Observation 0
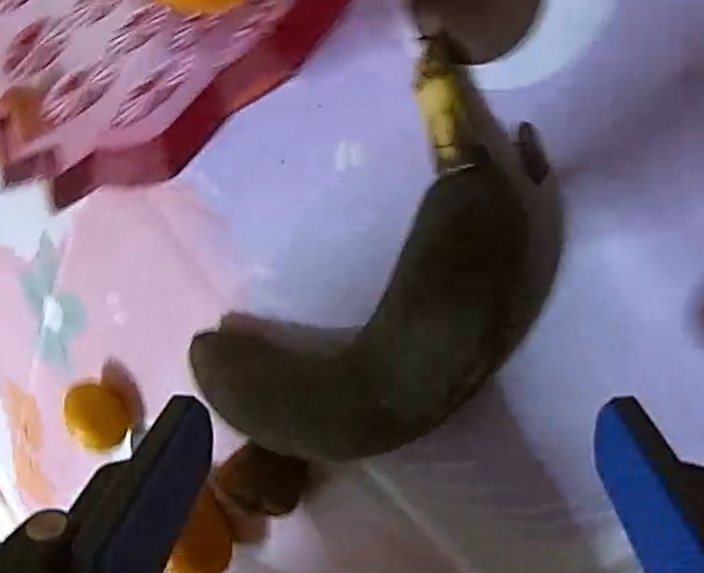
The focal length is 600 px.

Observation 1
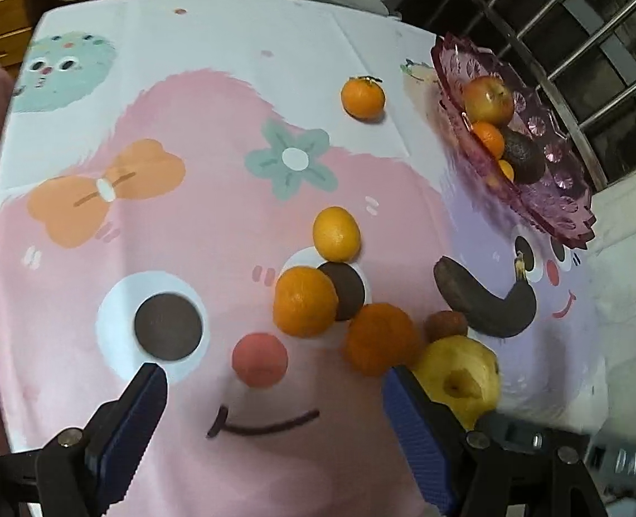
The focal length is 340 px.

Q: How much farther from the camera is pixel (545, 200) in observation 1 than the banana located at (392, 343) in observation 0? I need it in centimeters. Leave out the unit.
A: 20.9
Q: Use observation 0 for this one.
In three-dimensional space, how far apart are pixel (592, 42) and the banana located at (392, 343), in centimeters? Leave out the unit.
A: 9.1
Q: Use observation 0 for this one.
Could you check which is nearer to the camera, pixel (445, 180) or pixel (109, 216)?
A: pixel (445, 180)
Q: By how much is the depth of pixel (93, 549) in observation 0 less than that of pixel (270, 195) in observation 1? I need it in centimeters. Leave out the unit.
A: 16.1
